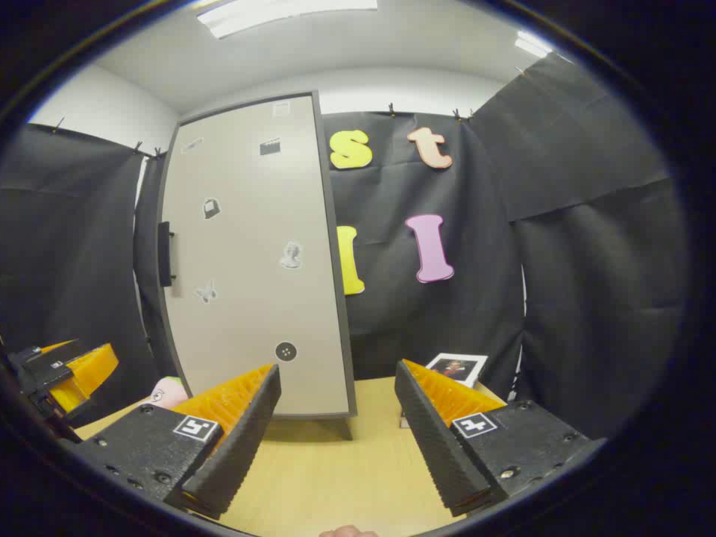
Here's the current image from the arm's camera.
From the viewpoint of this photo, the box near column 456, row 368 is 64.9 cm away.
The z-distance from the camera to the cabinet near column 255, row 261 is 40.5 cm.
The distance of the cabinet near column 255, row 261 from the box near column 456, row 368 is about 67.3 cm.
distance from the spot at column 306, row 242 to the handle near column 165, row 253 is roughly 29.4 cm
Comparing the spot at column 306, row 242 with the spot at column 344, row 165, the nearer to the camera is the spot at column 306, row 242.
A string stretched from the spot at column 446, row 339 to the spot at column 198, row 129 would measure 127.2 cm.
